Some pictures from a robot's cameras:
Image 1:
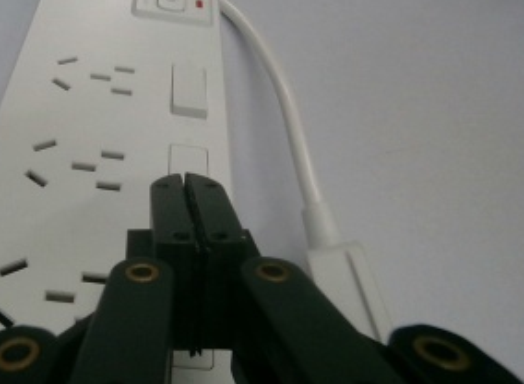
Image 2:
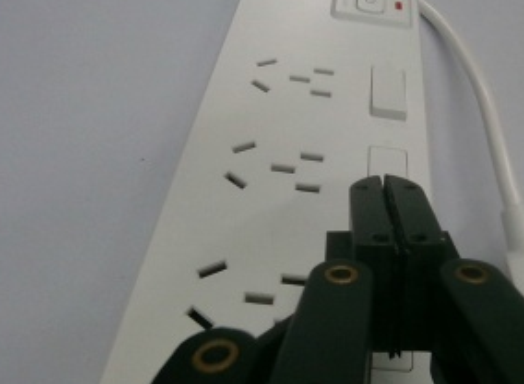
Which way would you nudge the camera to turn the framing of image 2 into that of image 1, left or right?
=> Right.
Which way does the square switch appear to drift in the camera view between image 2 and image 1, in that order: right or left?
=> Left.
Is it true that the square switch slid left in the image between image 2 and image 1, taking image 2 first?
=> Yes.
